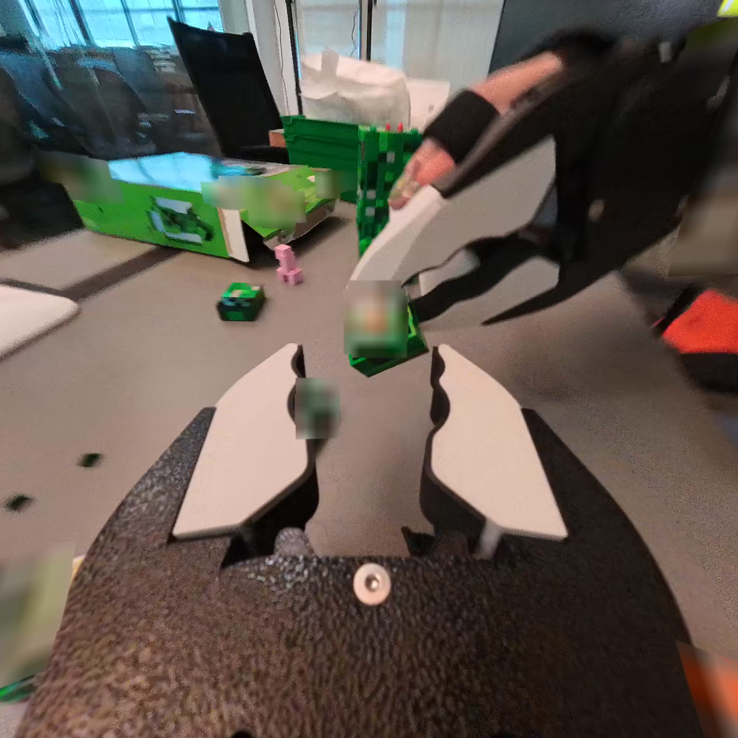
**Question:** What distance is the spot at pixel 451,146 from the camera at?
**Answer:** around 118mm

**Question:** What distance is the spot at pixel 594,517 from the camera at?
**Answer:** around 63mm

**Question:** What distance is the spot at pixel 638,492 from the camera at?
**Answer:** around 181mm

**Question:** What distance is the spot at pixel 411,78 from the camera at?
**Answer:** around 3298mm

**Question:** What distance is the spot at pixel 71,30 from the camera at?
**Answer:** around 3444mm

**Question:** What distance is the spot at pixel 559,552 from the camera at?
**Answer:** around 58mm

